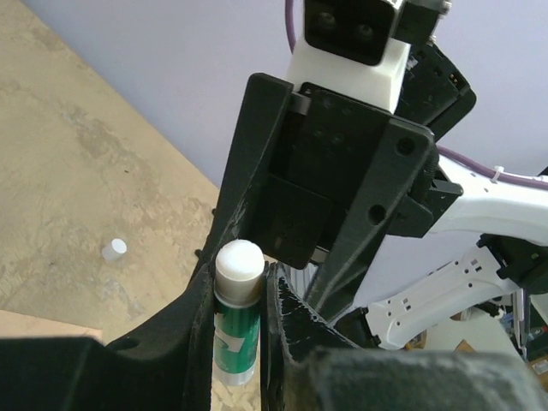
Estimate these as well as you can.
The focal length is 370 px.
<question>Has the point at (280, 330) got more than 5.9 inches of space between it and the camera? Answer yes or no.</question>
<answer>no</answer>
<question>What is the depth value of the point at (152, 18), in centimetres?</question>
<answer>About 60.6 centimetres.</answer>
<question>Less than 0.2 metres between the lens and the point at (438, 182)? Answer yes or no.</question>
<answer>no</answer>
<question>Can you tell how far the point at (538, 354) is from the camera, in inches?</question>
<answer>The depth is 102.4 inches.</answer>
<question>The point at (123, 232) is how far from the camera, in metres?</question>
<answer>Looks like 0.463 metres.</answer>
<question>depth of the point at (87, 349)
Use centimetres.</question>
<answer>That's 3.3 centimetres.</answer>
